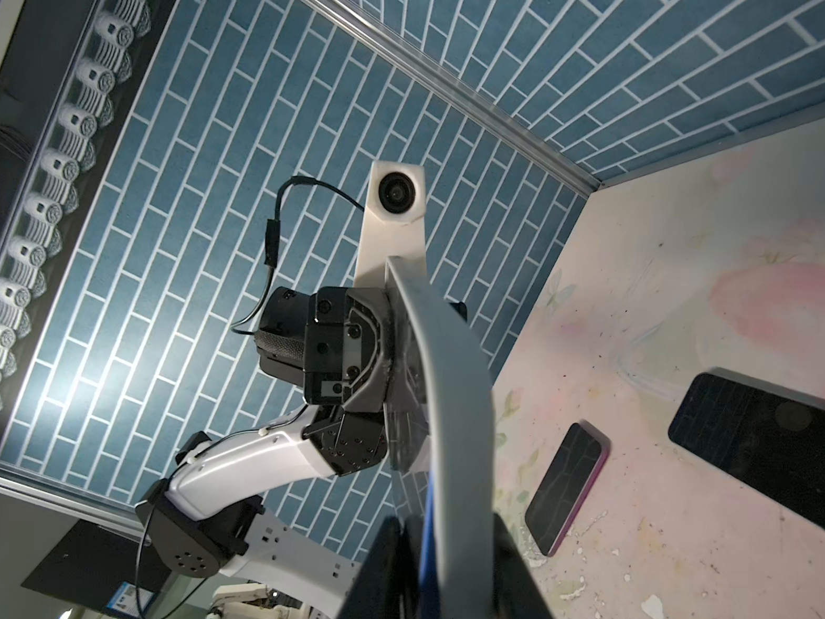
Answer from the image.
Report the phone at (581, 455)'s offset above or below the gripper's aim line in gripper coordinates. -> The gripper's vertical error to the phone at (581, 455), expressed in its own frame, is 9.3 in down.
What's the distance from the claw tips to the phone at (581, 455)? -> Measured from the fingertips, the phone at (581, 455) is 15.6 in away.
